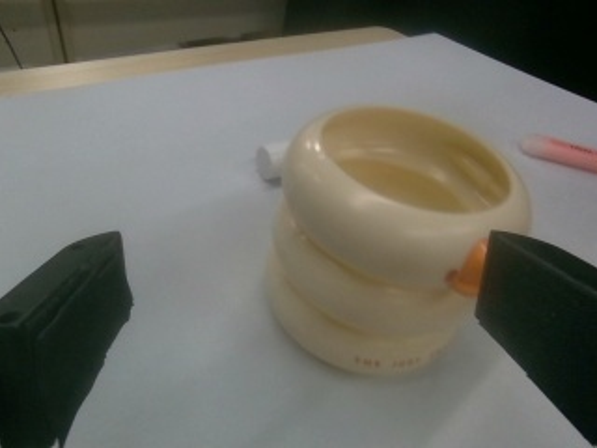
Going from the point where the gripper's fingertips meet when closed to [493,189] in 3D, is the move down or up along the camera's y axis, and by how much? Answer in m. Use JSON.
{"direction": "up", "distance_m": 0.022}

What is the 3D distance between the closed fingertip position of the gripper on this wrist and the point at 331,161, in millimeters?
53

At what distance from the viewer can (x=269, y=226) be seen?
26.9 cm

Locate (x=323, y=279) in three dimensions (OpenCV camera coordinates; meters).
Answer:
(0.010, 0.022, 0.167)

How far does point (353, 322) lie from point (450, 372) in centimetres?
7.9

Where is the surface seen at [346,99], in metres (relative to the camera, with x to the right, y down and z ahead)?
(0.048, -0.129, 0.426)

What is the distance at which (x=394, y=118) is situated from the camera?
20.0cm

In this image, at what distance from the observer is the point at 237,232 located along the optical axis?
0.260m

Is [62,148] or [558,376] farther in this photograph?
[62,148]

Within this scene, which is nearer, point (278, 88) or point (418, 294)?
point (418, 294)

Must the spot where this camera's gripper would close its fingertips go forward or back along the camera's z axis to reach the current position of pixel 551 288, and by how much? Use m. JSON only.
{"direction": "back", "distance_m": 0.036}

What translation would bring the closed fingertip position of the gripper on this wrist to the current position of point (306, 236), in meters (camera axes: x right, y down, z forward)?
(0.004, -0.003, 0.051)

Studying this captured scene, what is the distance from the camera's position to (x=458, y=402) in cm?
20.3

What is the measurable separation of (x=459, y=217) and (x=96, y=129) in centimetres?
28.5

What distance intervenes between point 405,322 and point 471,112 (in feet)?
1.182

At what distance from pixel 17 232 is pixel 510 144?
0.426 metres

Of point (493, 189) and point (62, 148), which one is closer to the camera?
point (493, 189)

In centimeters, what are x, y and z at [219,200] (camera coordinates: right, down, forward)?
(-5.6, -1.6, 27.8)

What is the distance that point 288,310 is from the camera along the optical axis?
0.194 meters

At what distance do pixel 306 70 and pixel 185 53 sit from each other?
161 mm

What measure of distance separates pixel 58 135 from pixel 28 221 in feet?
0.318

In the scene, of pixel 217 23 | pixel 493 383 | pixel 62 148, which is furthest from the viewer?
pixel 217 23

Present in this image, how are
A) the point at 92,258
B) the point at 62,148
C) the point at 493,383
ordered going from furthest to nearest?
the point at 62,148
the point at 493,383
the point at 92,258

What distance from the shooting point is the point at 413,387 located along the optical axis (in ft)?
0.671

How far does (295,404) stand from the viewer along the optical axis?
0.613 ft

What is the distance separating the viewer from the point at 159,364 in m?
0.186

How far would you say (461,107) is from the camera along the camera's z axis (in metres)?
0.463
